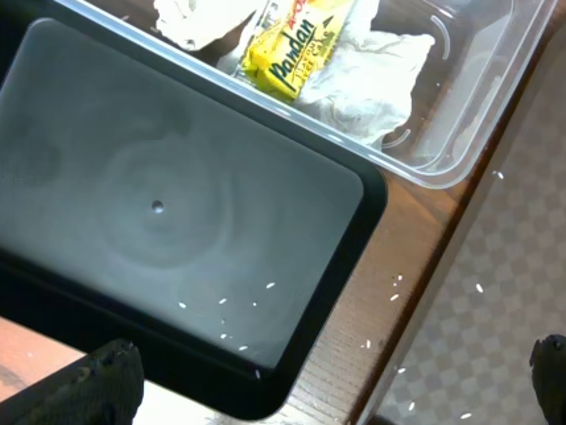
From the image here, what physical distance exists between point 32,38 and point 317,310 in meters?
0.27

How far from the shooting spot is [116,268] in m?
0.32

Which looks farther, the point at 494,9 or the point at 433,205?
the point at 433,205

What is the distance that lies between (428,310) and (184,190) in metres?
0.20

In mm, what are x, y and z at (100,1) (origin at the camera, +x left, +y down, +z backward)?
(120, -140, -298)

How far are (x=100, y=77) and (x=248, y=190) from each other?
124 mm

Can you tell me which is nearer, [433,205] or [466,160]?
[466,160]

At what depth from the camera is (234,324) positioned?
12.47 inches

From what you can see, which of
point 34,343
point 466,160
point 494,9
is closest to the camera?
point 466,160

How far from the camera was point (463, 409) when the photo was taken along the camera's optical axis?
314mm

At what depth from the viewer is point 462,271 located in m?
0.30

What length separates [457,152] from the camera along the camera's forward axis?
210 mm

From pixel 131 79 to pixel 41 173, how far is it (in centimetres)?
8.9

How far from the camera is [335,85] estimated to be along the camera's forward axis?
274 mm

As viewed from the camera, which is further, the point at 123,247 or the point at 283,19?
the point at 123,247

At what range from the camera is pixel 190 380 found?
299 mm

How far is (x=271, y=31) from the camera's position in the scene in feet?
0.89

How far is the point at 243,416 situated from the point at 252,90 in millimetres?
205

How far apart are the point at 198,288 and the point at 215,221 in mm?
50

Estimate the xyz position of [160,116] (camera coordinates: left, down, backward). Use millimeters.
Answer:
(82, -65, -304)

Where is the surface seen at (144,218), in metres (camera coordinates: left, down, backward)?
(0.095, 0.004, -0.312)

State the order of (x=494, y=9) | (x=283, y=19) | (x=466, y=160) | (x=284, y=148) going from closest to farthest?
(x=466, y=160), (x=494, y=9), (x=283, y=19), (x=284, y=148)

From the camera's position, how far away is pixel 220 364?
0.32 meters
